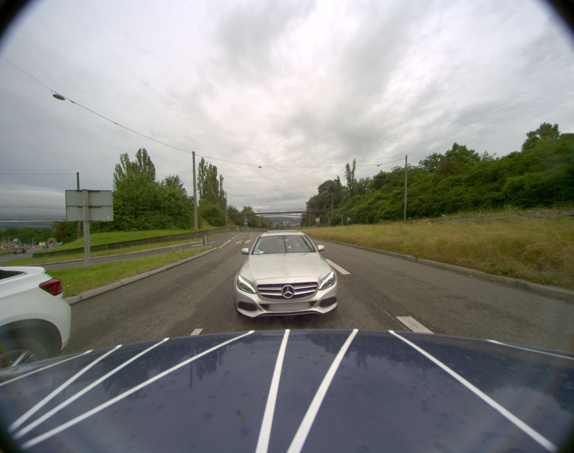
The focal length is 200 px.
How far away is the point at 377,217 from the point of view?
41585mm

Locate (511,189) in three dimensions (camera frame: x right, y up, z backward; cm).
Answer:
(2251, 392, -2027)

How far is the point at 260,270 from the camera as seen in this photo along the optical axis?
374cm

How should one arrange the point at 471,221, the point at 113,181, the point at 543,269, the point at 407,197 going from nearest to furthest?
the point at 543,269
the point at 471,221
the point at 407,197
the point at 113,181

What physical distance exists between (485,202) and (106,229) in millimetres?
45300

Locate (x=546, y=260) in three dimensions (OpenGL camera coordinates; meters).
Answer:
(6.55, -0.81, -5.11)

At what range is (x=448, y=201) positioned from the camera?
26.8 metres

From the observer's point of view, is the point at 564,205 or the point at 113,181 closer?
the point at 564,205

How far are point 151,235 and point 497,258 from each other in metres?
26.6

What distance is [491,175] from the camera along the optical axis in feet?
79.8

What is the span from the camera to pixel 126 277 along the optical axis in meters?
6.85

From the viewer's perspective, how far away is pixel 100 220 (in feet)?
32.0

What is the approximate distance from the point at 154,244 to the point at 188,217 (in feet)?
38.3

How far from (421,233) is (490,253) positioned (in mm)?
4388

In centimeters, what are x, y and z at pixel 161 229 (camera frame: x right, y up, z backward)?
(-1781, -15, -2846)

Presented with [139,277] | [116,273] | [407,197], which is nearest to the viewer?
[139,277]

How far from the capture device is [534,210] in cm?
1838

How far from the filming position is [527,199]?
19.0 metres

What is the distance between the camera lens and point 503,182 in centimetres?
2224

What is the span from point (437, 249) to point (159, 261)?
12.5 metres

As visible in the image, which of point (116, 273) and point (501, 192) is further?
point (501, 192)

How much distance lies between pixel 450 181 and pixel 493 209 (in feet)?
31.3

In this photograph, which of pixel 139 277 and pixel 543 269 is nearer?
pixel 543 269
